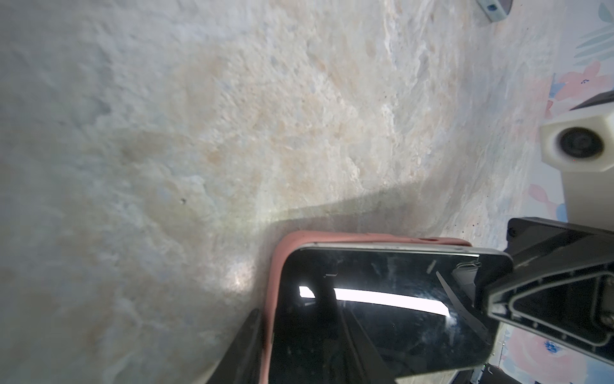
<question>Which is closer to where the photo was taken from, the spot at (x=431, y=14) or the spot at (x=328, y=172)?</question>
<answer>That would be the spot at (x=328, y=172).</answer>
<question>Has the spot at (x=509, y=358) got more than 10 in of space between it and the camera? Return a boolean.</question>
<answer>True</answer>
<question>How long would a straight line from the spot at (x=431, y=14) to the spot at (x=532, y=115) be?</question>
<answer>It's about 15.1 in.</answer>
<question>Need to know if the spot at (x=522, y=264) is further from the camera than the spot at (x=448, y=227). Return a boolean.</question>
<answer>False</answer>
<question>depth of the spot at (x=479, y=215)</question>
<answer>Maybe 11.0 in.</answer>
